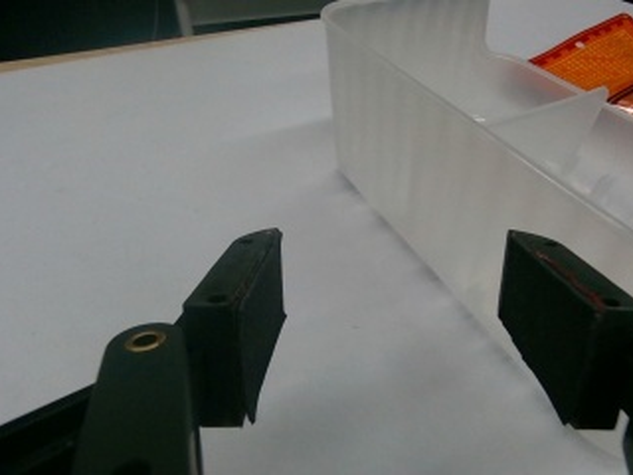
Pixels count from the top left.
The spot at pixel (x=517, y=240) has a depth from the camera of 92 mm.
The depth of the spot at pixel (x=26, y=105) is 329 mm.
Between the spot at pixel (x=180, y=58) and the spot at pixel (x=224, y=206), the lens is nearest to the spot at pixel (x=224, y=206).
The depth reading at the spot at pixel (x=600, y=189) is 241 mm.
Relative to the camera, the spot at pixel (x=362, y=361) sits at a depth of 181 mm.
